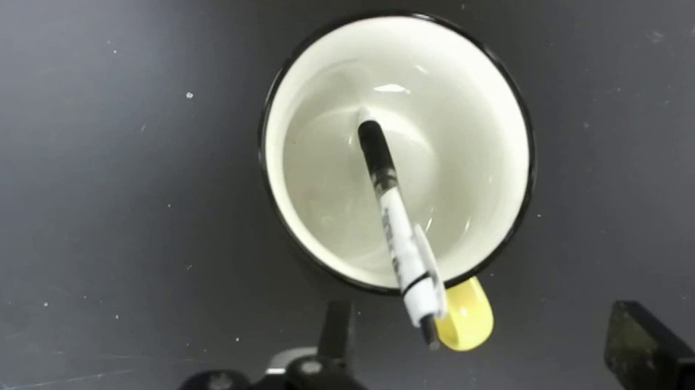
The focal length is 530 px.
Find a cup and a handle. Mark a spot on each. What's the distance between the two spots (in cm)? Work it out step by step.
Cup: pixel (395, 64), depth ≈ 19.6 cm
Handle: pixel (466, 326), depth ≈ 19.8 cm
Gap in the image plane ≈ 10.0 cm
Depth gap = 19.8 − 19.6 = 0.2 cm
Total distance = √(gap in the image plane² + depth gap²) = √(10.0² + 0.2²) = 10.0 cm
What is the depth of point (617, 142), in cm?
29.3
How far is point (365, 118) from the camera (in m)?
0.241
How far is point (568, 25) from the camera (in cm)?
28.8
